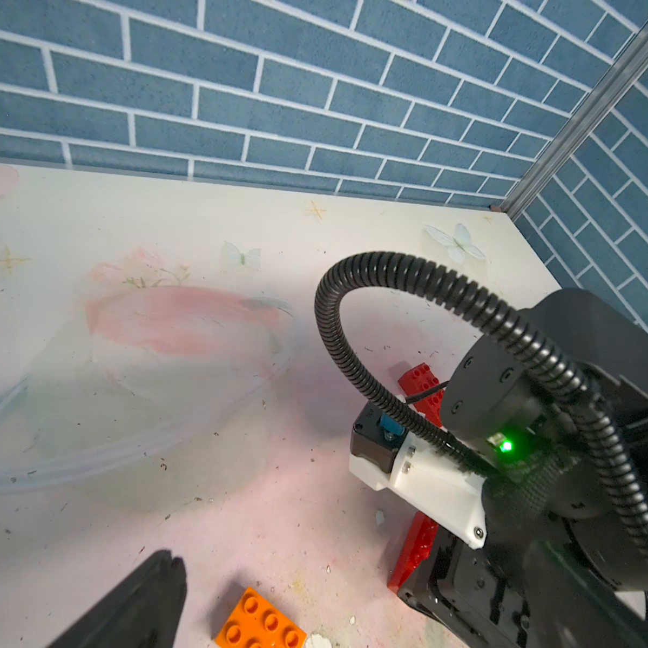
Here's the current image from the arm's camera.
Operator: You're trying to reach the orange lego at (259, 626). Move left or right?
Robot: Left
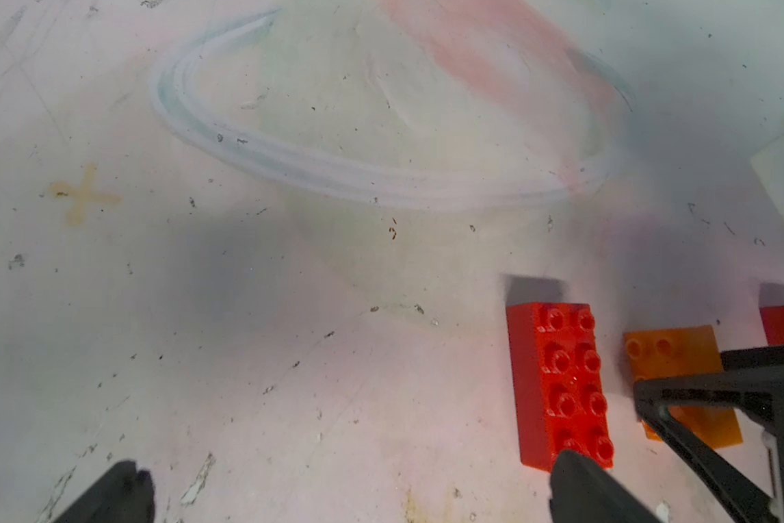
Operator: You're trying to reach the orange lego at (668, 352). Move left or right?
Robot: Right
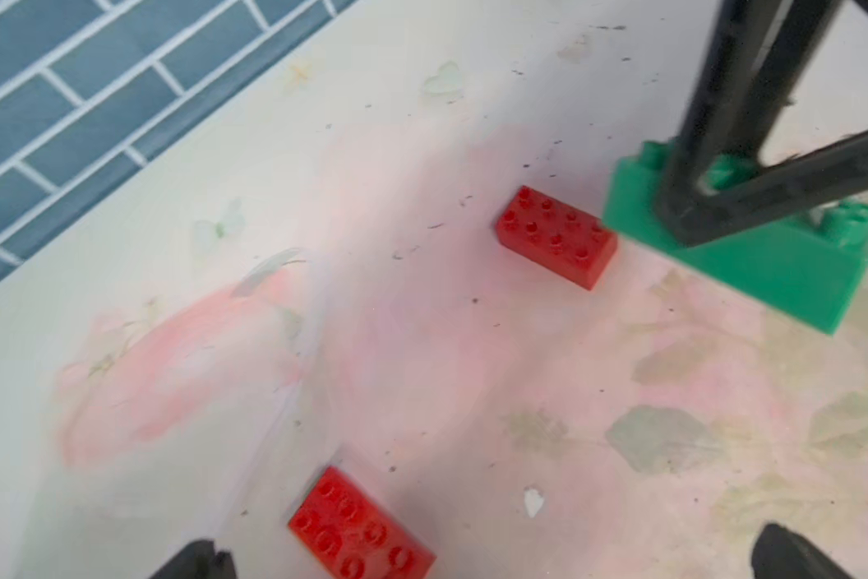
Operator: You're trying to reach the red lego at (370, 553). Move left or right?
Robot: Left
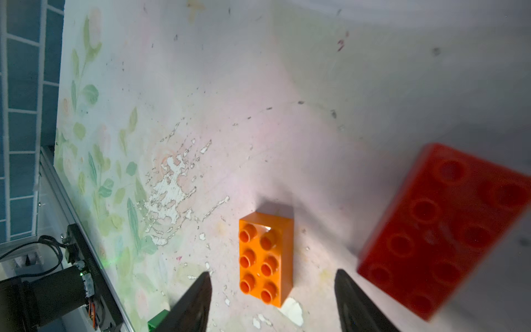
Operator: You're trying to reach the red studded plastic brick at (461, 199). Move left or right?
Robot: Right
